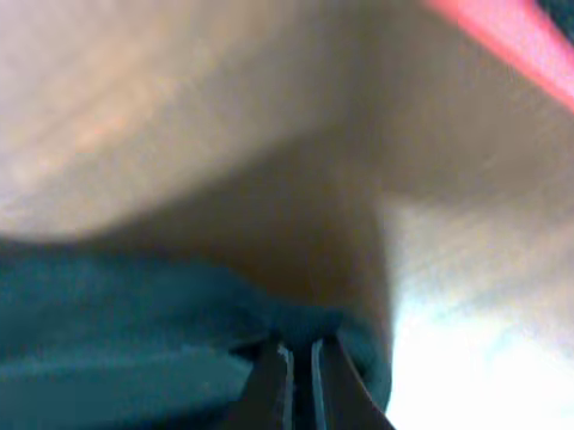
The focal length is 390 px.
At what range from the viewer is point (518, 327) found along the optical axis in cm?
16.6

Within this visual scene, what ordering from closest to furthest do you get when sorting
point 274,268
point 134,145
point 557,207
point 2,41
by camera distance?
point 557,207
point 274,268
point 134,145
point 2,41

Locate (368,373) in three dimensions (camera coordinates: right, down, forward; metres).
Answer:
(0.039, 0.076, 0.184)

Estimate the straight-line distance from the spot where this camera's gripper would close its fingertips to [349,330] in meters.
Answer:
0.098

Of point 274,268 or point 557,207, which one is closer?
point 557,207

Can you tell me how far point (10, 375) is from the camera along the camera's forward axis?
247mm

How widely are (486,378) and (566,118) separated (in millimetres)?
119

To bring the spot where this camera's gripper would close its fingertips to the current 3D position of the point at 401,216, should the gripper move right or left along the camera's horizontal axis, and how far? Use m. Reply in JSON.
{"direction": "right", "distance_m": 0.050}

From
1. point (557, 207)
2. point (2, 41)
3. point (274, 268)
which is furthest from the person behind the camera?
point (2, 41)

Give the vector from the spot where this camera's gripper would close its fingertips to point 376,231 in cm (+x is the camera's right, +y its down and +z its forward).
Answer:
(3.9, -2.7, 8.8)

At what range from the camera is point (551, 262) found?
0.531 feet

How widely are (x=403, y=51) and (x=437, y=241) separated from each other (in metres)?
0.089

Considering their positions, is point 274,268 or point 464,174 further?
point 274,268

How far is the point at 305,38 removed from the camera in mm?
190

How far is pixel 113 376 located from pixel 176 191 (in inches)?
4.50

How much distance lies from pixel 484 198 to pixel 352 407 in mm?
138

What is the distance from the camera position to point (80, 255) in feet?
0.757

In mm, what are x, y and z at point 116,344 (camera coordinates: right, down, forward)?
(-97, 74, 224)

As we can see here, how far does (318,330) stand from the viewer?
191 millimetres

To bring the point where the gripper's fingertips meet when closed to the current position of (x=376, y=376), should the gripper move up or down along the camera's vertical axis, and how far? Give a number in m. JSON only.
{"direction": "down", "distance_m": 0.043}

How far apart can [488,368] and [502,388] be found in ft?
0.035

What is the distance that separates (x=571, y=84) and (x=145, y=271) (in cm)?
22.3

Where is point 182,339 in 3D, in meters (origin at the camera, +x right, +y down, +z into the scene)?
(-0.057, 0.068, 0.213)

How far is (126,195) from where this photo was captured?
221 mm

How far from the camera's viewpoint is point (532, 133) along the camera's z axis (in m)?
0.163

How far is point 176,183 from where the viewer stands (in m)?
0.212

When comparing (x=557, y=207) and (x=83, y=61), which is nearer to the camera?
(x=557, y=207)
